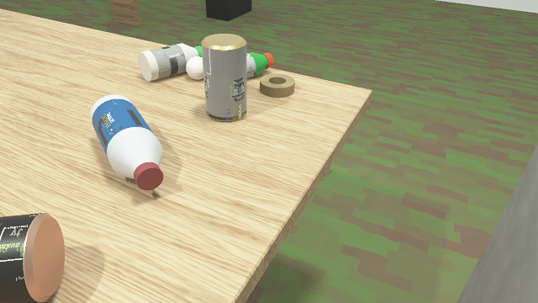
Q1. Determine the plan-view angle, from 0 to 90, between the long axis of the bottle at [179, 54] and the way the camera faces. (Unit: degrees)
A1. Approx. 48°

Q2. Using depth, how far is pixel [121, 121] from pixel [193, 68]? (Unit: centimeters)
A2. Approx. 26 centimeters

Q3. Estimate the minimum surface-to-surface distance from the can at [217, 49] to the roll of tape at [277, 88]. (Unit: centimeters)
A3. Approx. 6 centimeters

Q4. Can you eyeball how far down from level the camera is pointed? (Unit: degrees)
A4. Approx. 34°

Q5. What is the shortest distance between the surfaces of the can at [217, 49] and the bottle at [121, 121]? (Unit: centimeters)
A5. Approx. 10 centimeters

